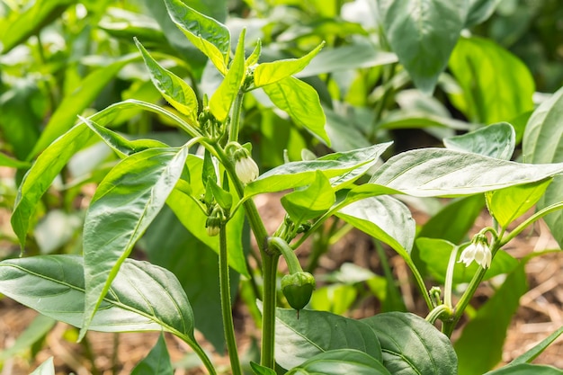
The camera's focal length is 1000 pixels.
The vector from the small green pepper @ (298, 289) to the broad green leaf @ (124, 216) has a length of 3.3 inches.
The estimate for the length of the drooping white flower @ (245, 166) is 0.6 inches.
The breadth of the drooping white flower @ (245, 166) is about 0.4 inches.
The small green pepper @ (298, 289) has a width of 0.5 inches.
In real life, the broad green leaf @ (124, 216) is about 3.2 inches long.
